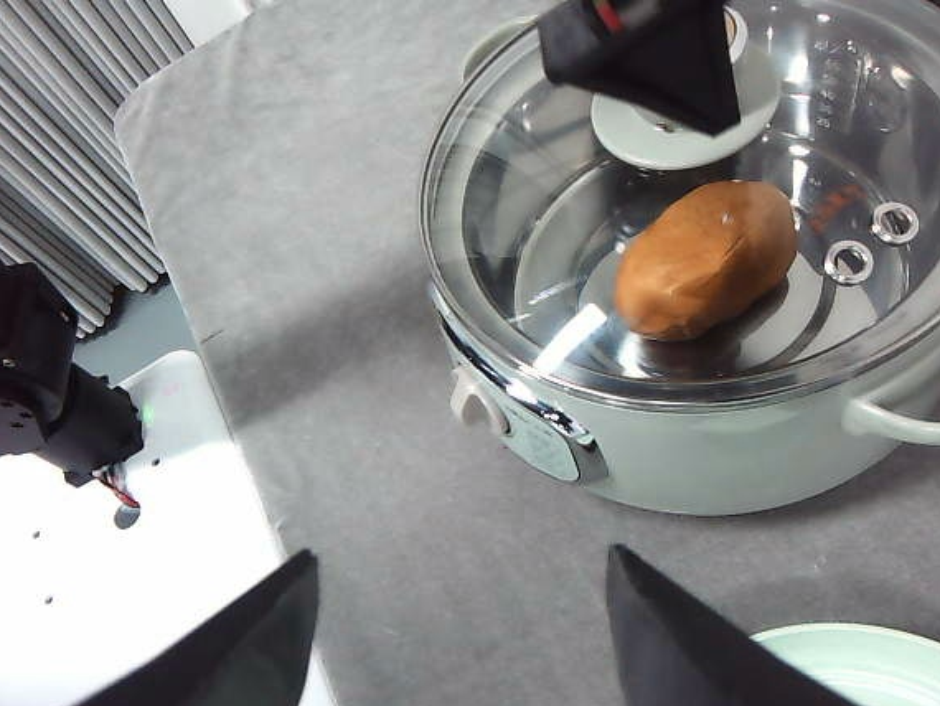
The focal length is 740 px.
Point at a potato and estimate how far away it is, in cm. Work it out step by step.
Location: (718, 251)
Edge pixels: (671, 207), (741, 313)
Apparent size = sqrt((741 - 671)^2 + (313 - 207)^2) = 127 px
Actual size ≈ 6.0 cm
Depth = focal length * actual size / apparent size = 740 * 6.0 / 127 = 35.0 cm
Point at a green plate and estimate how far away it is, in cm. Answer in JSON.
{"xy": [912, 680], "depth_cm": 31.3}
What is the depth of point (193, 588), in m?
0.447
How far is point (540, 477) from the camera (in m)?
0.416
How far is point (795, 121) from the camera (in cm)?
37.6
